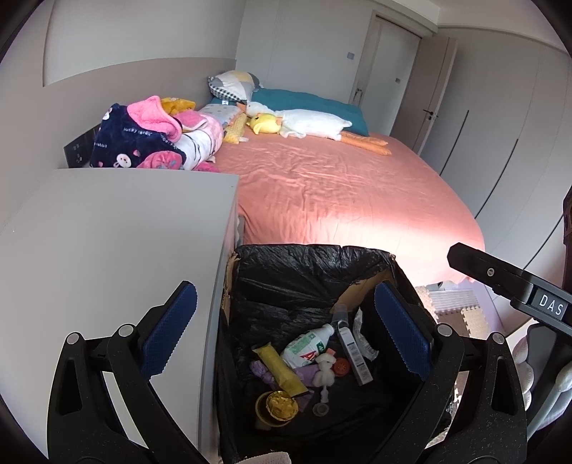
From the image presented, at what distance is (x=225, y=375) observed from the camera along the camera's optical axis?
218mm

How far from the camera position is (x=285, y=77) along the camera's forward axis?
2.314 metres

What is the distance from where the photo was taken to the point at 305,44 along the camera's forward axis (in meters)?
2.015

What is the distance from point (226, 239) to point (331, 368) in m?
0.349

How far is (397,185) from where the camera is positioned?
1.135 metres

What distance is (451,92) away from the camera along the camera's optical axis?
165.2 cm

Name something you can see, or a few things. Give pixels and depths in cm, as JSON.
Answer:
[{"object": "gold lid", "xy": [277, 405], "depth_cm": 30.2}, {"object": "pink sheet", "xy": [340, 186], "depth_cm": 100.4}, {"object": "white nightstand", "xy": [107, 243], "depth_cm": 20.9}, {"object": "yellow wrapper", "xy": [279, 368], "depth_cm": 36.9}, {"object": "white bottle", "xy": [307, 344], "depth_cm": 41.6}, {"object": "black bag", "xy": [307, 257], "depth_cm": 40.2}]

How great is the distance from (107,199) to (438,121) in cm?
296.5

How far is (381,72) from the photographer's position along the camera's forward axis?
3.060 metres

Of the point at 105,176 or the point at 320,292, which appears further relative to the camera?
the point at 320,292

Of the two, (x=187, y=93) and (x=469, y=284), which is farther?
(x=469, y=284)

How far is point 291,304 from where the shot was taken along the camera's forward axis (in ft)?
1.587

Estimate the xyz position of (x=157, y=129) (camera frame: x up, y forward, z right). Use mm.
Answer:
(249, 449, -330)

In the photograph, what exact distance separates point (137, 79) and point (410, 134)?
2.946 metres

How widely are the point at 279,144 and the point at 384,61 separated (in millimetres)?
3553

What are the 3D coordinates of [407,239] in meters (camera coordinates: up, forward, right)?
(-0.054, 0.887, 0.539)

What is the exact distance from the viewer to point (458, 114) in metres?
1.638

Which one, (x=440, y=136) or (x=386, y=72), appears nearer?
(x=440, y=136)
